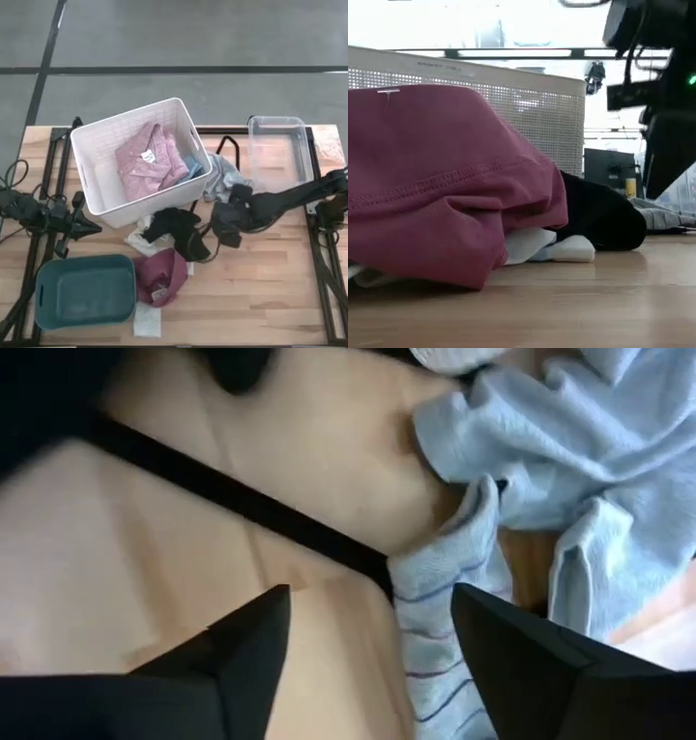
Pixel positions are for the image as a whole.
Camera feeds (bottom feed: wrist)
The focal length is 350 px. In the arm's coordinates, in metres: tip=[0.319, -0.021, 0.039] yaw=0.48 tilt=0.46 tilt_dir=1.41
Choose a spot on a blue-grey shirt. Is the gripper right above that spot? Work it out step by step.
Blue-grey shirt: pixel (589, 468)
Where the gripper would land: (336, 586)
Error right in the image ≈ 0.121 m
Error up in the image ≈ 0.057 m
Image right, in the arm's axes = (cos(yaw), sin(yaw)) = (cos(0.48), sin(0.48)) = (0.887, 0.462)
Image up, in the arm's axes = (-sin(yaw), cos(yaw)) = (-0.462, 0.887)
Move = error right * image right + error up * image up = 0.121 * (0.887, 0.462) + 0.057 * (-0.462, 0.887) = (0.081, 0.106) m
New position = tip + move = (0.319, -0.021) + (0.081, 0.106) = (0.400, 0.085) m
Distance to move = sqrt(0.081^2 + 0.106^2) = 0.133 m
Lined up (within 0.02 m)? 0.133 >= 0.02, so no
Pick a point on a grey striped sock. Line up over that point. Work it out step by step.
Grey striped sock: pixel (436, 619)
Where the gripper would land: (336, 586)
Error right in the image ≈ 0.042 m
Error up in the image ≈ -0.014 m
Image right, in the arm's axes = (cos(yaw), sin(yaw)) = (cos(0.48), sin(0.48)) = (0.887, 0.462)
Image up, in the arm's axes = (-sin(yaw), cos(yaw)) = (-0.462, 0.887)
Move = error right * image right + error up * image up = 0.042 * (0.887, 0.462) + (-0.014) * (-0.462, 0.887) = (0.044, 0.007) m
New position = tip + move = (0.319, -0.021) + (0.044, 0.007) = (0.363, -0.014) m
Distance to move = sqrt(0.044^2 + 0.007^2) = 0.045 m
Lined up to begin with (within 0.02 m)? 0.045 >= 0.02, so no
